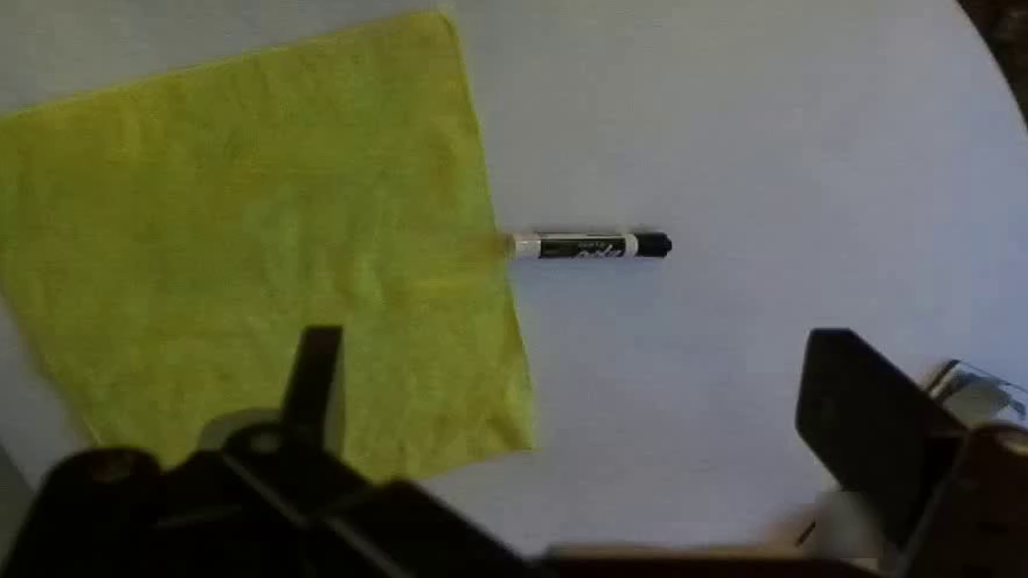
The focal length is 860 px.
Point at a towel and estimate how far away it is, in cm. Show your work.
Location: (245, 245)
Edge pixels: (26, 342), (495, 225)
Size in pixels = sqrt((495 - 26)**2 + (342 - 225)**2) = 483 px
Actual size ~ 32.4 cm
Depth = focal length * actual size / size in pixels = 860 * 32.4 / 483 = 57.7 cm
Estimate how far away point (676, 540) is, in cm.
78.3
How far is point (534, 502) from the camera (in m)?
0.730
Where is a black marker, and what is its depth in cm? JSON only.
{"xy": [591, 245], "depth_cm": 60.1}
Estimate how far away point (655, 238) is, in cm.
61.4
